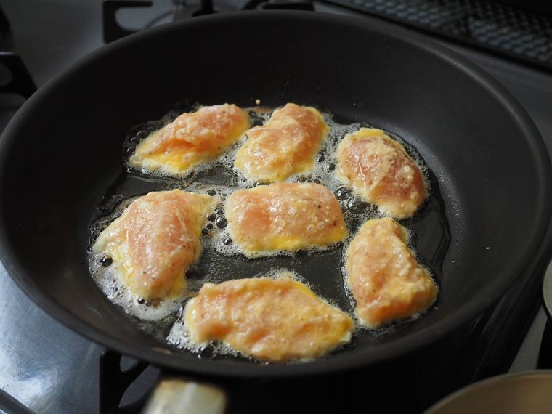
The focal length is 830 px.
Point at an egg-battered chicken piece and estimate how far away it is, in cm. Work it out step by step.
Pixel: (266, 319)
Edge pixels: (185, 308), (351, 330)
Span in pixels = √((351 - 185)² + (330 - 308)²) = 167 px
Actual span ≈ 8.0 cm
Depth = focal length · actual span / span in pixels = 830 · 8.0 / 167 = 39.8 cm
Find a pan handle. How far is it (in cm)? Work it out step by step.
Pixel: (185, 398)
Edge pixels: (149, 398), (226, 398)
Span in pixels = 226 - 149 = 77 px
Actual span ≈ 3.1 cm
Depth = focal length · actual span / span in pixels = 830 · 3.1 / 77 = 33.4 cm
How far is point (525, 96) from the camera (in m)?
0.563
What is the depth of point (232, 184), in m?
0.476
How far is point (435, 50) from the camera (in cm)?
48.2
